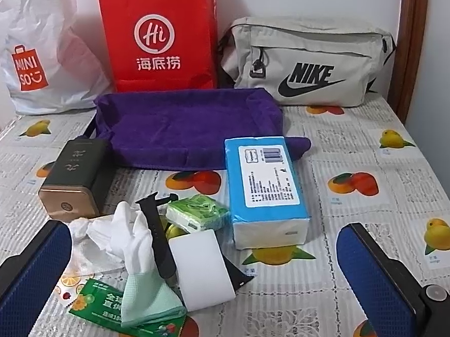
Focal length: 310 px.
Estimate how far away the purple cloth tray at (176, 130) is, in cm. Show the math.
Physical size ≈ 34.8 cm
Edge pixels: (95, 132), (282, 127)
Size in the image = sqrt((282 - 95)^2 + (132 - 127)^2) = 187 px
Distance from the camera = focal length * physical size / size in the image = 310 * 34.8 / 187 = 57.7 cm
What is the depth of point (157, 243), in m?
0.34
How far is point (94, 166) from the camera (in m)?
0.42
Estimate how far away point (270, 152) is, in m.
0.43
